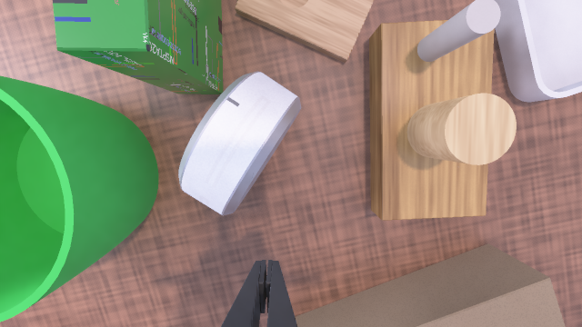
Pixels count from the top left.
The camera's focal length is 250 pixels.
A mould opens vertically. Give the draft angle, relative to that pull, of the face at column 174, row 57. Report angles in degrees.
0 deg

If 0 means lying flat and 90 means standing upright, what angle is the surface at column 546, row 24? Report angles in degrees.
0 deg

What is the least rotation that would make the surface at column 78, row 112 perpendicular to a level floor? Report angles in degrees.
2 deg

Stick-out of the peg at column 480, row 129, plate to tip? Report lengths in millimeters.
42 mm

